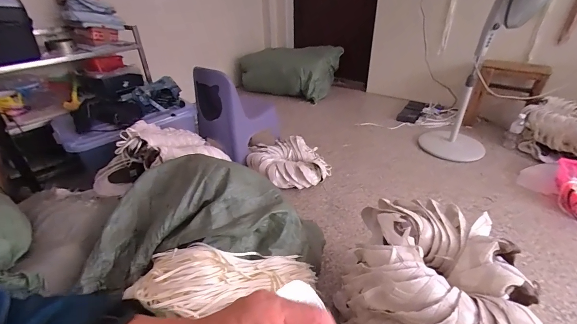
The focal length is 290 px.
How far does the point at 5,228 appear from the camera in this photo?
0.76 metres

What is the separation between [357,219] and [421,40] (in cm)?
165.3

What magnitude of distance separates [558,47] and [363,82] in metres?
1.24

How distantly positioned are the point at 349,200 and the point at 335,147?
1.238ft

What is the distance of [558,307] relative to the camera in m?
0.94

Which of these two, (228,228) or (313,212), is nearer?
(228,228)

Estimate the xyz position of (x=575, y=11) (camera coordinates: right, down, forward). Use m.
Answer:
(1.596, -0.839, 1.612)

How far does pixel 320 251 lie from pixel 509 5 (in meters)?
1.30

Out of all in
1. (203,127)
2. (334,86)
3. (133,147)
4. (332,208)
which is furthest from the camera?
(334,86)

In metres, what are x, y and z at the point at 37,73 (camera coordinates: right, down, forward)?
(-1.464, -0.517, 1.691)

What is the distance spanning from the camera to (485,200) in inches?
53.46

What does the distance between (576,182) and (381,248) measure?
1.20 metres

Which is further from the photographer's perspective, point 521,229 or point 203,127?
point 203,127

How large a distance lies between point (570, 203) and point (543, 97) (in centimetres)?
72.2

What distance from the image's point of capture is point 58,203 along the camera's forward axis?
949mm

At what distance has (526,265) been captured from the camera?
105.6 cm

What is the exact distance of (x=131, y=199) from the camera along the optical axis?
94.2cm

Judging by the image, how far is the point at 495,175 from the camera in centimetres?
149.6

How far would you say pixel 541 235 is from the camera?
46.70 inches

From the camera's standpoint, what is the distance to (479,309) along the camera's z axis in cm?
58.7

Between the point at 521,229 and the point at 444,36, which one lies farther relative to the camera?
the point at 444,36

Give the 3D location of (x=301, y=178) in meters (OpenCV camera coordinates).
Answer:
(0.063, 0.079, 1.374)

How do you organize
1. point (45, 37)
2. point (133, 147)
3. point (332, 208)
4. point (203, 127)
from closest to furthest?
point (133, 147)
point (332, 208)
point (203, 127)
point (45, 37)
